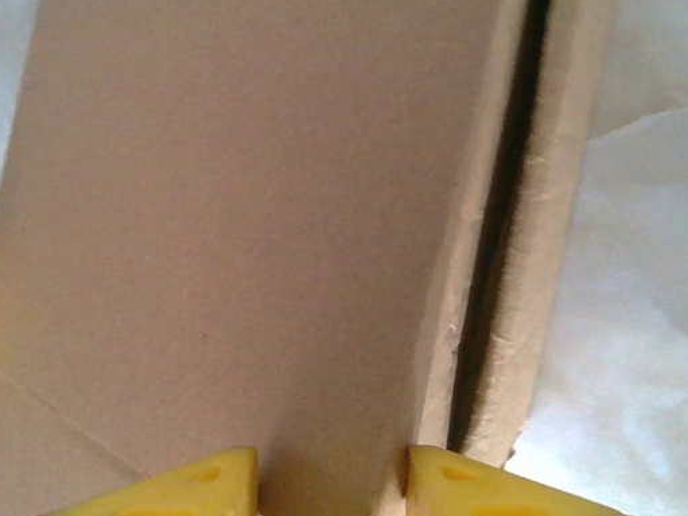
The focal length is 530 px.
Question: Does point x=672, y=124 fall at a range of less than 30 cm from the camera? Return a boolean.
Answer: true

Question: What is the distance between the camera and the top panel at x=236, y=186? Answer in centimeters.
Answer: The depth is 10.5 cm.

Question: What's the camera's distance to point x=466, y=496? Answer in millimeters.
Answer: 71 mm.

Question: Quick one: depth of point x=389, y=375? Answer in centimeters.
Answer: About 8.5 cm from the camera.

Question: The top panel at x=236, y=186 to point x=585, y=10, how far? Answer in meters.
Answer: About 0.076 m, straight-line.

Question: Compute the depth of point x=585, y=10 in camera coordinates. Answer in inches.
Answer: Roughly 4.1 in.

